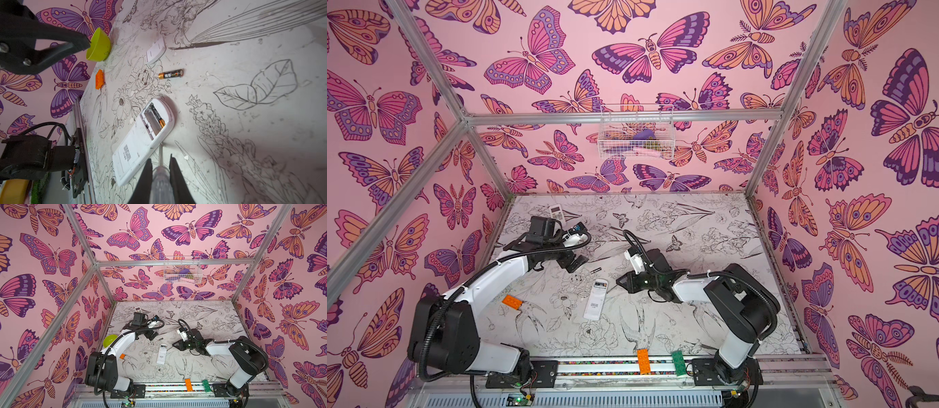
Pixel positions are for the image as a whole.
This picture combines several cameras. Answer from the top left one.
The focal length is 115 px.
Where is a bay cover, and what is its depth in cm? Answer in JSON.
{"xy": [155, 50], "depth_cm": 22.9}
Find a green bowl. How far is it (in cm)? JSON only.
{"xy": [99, 47], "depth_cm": 37.1}
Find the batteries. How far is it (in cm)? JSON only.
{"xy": [158, 117], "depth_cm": 16.8}
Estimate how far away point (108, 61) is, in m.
0.399
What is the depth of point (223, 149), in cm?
11.6
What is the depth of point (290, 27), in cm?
10.5
